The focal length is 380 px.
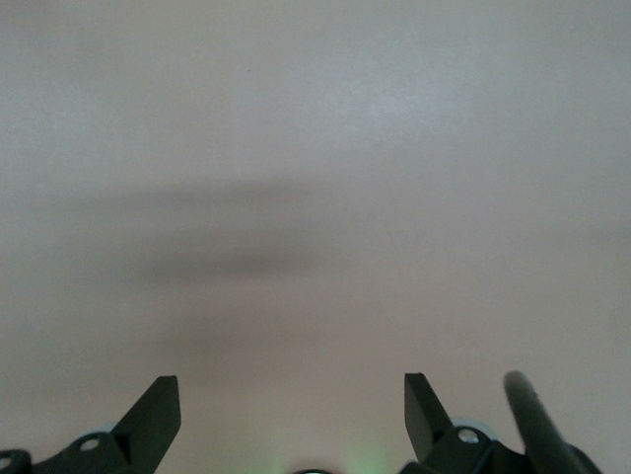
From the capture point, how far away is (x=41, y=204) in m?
0.557

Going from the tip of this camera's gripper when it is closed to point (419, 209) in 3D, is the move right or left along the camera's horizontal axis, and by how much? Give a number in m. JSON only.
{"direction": "right", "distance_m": 0.159}

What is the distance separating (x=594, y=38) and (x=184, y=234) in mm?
624

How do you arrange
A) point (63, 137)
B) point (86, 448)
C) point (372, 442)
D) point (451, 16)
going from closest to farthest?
point (86, 448)
point (451, 16)
point (63, 137)
point (372, 442)

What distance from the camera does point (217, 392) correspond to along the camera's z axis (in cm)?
63.3

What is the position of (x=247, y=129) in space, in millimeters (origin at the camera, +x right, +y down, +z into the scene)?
(-98, -151, 532)

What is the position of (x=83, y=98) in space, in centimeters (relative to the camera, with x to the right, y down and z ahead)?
(-32.4, -19.4, 52.2)

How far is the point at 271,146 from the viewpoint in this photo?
0.537 meters

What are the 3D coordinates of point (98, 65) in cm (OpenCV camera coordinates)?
(-29.8, -23.4, 51.1)

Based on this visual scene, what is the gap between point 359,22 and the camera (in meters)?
0.498

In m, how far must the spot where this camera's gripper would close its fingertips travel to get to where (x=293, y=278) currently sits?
0.421

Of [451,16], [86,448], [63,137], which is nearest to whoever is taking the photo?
[86,448]

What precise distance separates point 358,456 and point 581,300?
451mm

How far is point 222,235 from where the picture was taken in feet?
1.864

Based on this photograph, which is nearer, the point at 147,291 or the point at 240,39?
the point at 240,39

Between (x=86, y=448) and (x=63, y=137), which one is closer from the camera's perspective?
(x=86, y=448)

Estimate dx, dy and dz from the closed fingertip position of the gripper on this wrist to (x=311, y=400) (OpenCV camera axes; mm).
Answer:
(-1, 211, 473)

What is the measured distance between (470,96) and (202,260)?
0.450m

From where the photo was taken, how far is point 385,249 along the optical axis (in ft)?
1.879

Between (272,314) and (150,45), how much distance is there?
0.417 metres

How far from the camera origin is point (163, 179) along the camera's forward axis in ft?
1.799

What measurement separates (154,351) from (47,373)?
187 mm

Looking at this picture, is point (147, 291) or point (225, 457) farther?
point (225, 457)

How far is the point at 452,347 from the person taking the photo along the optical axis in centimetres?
61.3

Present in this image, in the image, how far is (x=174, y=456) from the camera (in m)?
0.665

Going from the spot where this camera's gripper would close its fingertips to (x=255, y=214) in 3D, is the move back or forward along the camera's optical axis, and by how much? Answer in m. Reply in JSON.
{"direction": "forward", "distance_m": 0.397}

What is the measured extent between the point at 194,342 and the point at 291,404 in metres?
0.192
